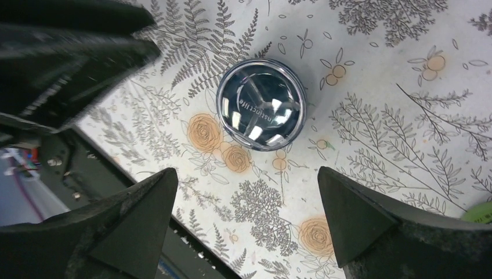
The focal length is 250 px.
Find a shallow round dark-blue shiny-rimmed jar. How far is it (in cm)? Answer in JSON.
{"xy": [261, 107], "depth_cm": 17.8}
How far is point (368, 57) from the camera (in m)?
0.178
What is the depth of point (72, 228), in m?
0.065
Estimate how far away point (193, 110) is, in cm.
24.7
